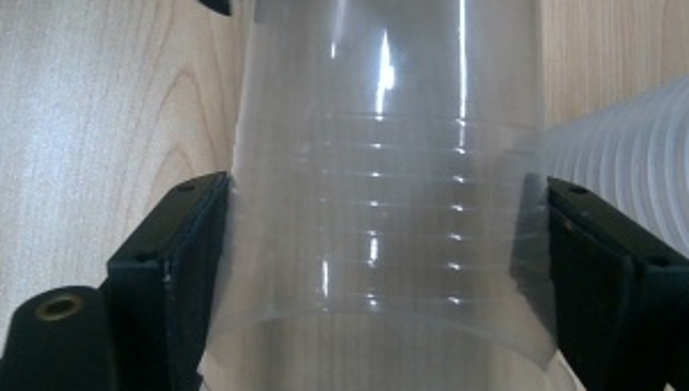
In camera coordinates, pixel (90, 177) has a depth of 16.1 centimetres.
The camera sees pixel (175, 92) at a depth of 17.3 centimetres.
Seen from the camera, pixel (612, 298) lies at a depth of 7.2 centimetres.
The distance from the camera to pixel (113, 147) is 16.4 centimetres.
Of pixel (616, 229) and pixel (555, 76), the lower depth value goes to pixel (616, 229).
